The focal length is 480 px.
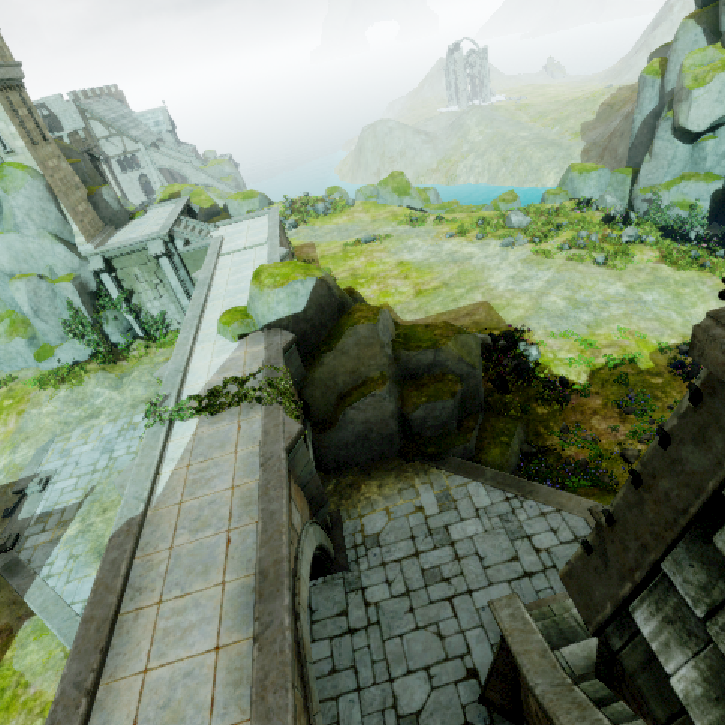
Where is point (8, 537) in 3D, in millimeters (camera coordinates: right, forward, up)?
(-13473, 19183, -6663)

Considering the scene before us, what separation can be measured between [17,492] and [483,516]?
66.7 ft

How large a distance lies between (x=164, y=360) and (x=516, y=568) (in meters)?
22.8

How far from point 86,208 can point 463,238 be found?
78.6 feet

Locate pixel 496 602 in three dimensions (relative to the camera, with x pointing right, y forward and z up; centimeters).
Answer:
(256, 892, -453)

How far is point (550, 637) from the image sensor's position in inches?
314

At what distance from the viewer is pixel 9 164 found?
2603cm

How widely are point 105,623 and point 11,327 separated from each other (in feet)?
83.7

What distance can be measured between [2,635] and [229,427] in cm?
1160

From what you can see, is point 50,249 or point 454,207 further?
point 454,207

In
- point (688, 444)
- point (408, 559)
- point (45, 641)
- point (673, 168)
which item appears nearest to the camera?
point (688, 444)

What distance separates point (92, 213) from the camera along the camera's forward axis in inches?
1189

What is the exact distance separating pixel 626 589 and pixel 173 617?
8311mm

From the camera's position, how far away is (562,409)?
19.2m

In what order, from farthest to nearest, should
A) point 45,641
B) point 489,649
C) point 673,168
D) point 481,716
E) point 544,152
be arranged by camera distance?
point 544,152 → point 673,168 → point 45,641 → point 489,649 → point 481,716

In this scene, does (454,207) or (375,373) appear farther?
(454,207)

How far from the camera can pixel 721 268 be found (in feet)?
79.4

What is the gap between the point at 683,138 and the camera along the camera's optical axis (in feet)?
92.2

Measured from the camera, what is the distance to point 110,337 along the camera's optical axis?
2973cm

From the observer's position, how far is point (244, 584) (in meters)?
9.70

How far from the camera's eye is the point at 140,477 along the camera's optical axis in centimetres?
1285

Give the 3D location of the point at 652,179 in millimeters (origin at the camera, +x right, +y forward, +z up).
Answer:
(19040, 30288, 12036)

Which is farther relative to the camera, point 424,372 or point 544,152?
point 544,152
